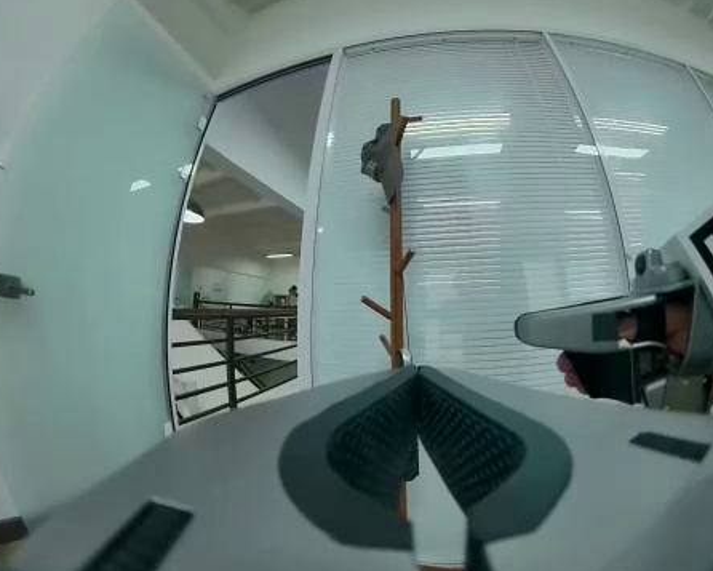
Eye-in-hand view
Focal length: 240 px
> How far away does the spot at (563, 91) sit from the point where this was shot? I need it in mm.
530 mm, roughly.
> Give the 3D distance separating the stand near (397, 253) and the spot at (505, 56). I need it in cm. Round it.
Around 103 cm, point to point.
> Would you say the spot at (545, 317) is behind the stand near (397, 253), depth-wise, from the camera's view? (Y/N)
N.
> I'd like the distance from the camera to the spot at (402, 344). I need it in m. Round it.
0.57 m from the camera.
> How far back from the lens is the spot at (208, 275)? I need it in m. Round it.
Depth: 3.46 m.
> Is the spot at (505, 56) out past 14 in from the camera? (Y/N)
Y.
